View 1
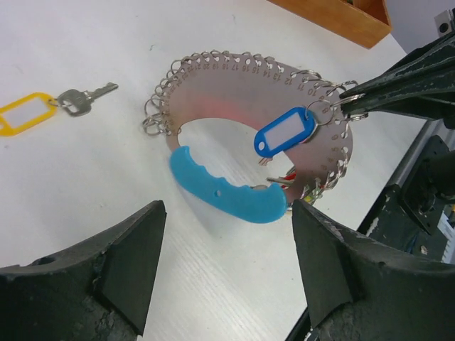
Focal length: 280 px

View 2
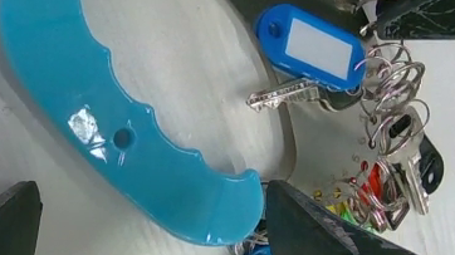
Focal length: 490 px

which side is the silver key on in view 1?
left
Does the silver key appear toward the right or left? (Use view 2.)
right
